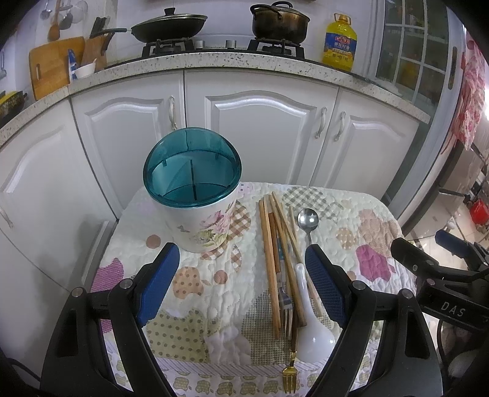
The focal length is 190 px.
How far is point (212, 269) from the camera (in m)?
0.250
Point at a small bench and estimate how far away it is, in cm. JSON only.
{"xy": [361, 214], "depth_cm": 34.5}
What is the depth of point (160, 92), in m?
0.435
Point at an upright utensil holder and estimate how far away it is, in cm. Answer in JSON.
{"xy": [199, 214], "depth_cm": 19.3}
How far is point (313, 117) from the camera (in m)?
0.503
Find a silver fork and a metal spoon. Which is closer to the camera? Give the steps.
Silver fork: at (285, 302), depth ≈ 21.7 cm
Metal spoon: at (308, 221), depth ≈ 30.7 cm
Depths: 21.7 < 30.7
Closer: silver fork
